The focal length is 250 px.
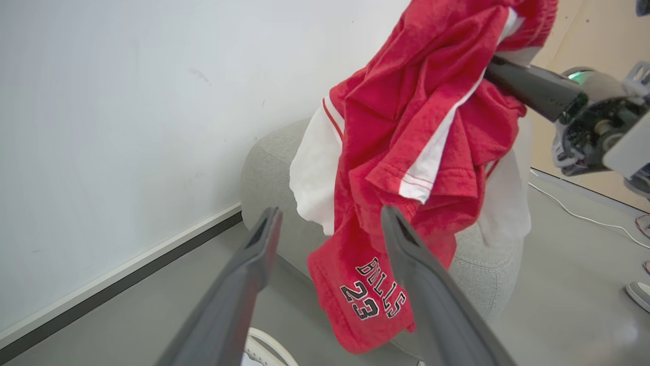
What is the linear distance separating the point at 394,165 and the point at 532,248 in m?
0.918

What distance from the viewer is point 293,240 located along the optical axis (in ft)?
1.671

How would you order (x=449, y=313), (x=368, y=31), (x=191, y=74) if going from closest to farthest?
(x=449, y=313) < (x=191, y=74) < (x=368, y=31)

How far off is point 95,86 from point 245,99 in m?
0.300

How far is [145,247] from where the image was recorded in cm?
57.9

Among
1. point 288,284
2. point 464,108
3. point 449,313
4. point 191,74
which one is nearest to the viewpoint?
point 449,313

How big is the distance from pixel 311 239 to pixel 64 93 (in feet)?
1.482

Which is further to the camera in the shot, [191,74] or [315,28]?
[315,28]

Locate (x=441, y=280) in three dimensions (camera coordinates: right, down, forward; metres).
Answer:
(0.033, 0.025, 0.070)

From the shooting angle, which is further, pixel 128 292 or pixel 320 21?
pixel 320 21

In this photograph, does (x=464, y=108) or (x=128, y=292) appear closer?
(x=464, y=108)

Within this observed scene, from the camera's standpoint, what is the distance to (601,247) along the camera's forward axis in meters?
0.812

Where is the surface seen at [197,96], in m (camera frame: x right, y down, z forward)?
(-0.272, -0.206, 0.520)

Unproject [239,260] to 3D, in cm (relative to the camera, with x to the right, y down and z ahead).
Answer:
(-2.7, 2.1, 7.8)

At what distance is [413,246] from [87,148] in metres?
0.548

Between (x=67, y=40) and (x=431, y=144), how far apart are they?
503 millimetres

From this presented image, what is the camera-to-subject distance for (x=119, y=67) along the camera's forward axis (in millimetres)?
392

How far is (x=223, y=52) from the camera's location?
1.711 feet

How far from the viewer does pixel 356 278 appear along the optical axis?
0.746ft

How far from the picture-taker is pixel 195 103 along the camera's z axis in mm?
522

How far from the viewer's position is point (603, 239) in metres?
0.850

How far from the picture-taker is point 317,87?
817 millimetres

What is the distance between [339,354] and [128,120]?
61.5 centimetres
